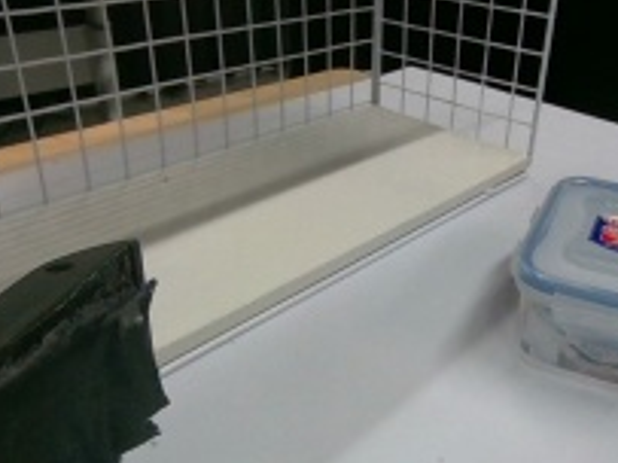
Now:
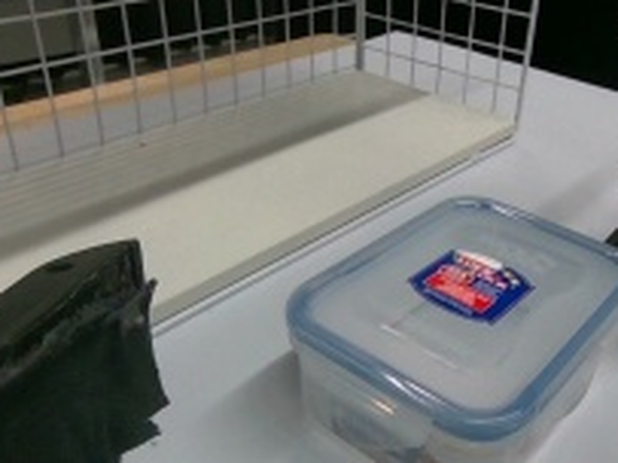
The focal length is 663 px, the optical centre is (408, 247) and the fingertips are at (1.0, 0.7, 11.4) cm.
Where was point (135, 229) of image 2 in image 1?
[159, 263]
